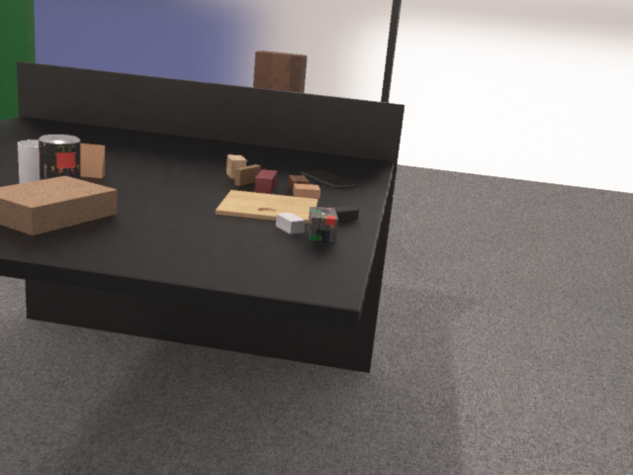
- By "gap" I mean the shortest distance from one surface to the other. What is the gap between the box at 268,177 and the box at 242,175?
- 0.016 m
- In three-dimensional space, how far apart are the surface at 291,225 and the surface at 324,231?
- 0.066 m
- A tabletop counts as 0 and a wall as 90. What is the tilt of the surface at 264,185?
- 90 degrees
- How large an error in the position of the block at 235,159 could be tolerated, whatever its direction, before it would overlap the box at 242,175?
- 0.020 m
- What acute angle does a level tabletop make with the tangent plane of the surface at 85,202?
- 89 degrees
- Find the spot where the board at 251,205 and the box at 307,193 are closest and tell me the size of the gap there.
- 0.021 m
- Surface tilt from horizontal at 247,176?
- 90 degrees
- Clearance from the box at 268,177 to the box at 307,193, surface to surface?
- 0.045 m
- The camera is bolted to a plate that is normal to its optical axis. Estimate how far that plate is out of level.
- 73 degrees
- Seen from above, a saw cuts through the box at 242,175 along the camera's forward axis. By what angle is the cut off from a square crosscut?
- 57 degrees
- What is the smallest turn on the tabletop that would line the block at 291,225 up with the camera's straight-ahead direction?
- 36 degrees
